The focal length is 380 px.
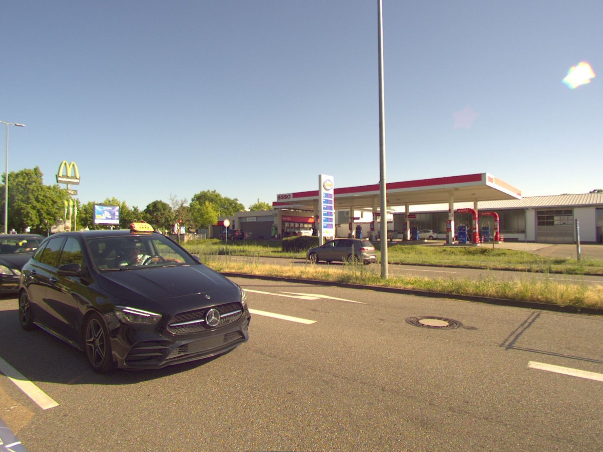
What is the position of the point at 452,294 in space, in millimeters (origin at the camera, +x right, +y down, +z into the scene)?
(3209, 1420, 8245)

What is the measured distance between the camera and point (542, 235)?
163 ft

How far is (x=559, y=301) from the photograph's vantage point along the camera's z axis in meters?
7.28

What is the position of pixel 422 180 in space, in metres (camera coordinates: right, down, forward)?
(10.96, -4.03, 34.81)

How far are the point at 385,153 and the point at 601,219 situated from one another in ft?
160

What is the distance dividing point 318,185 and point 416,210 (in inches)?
1354

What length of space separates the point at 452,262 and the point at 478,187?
15.4 meters

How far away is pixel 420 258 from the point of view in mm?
26008

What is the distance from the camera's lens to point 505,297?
25.6 feet

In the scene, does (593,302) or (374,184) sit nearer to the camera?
(593,302)

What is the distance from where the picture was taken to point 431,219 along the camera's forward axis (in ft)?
189

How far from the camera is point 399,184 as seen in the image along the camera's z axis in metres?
36.2

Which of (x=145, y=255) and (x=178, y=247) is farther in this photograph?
(x=145, y=255)

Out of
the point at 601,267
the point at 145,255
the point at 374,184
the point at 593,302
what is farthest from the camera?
the point at 374,184

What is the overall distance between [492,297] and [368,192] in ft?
101

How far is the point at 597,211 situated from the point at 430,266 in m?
37.6

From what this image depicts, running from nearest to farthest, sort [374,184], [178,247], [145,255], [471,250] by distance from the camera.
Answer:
[178,247], [145,255], [471,250], [374,184]

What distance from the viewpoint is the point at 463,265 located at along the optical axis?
2029 centimetres

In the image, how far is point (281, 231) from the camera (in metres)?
55.1

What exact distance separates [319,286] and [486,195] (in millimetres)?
36232

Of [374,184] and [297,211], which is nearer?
[374,184]

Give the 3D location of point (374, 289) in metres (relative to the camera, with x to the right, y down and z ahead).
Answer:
(1.75, 1.51, 9.28)

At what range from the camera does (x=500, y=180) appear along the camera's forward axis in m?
35.5
